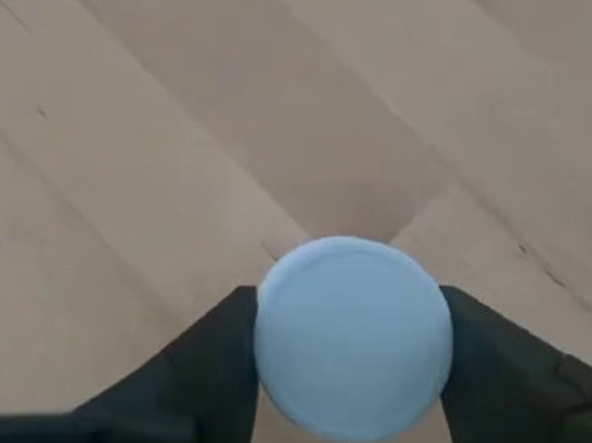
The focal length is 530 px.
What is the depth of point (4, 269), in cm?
16.7
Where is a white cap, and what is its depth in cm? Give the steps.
Location: (355, 333)
Edges: (343, 439), (363, 240)
Apparent span = √((363 - 343)² + (439 - 240)²) = 200 px
Actual span ≈ 3.5 cm
Distance = focal length × actual span / apparent span = 530 × 3.5 / 200 = 9.3 cm
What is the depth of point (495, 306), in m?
0.162
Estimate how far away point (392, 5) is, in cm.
17.6
